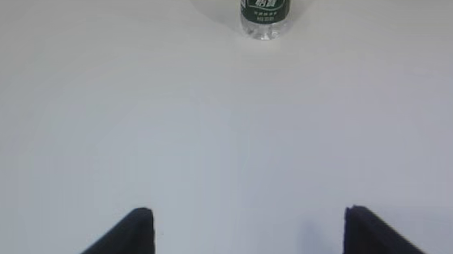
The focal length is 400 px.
TCP line-up move for the dark green label:
2.2 cm right; 4.7 cm up.
the dark green label forward separation from fingertips along the approach axis:
36.2 cm.
